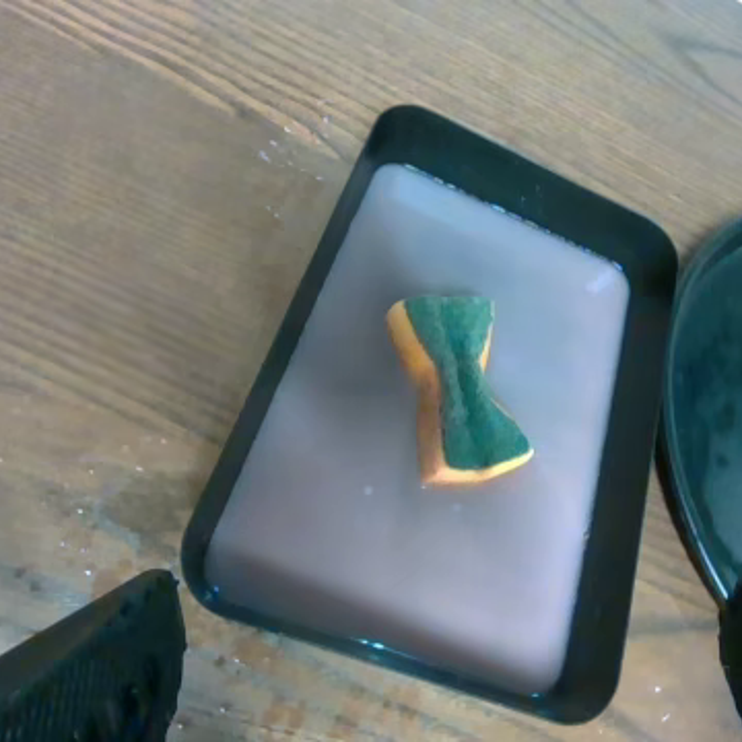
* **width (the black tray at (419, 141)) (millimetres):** 189
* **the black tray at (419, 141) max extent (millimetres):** 265
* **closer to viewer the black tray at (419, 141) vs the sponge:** sponge
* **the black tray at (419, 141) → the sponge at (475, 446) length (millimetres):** 175
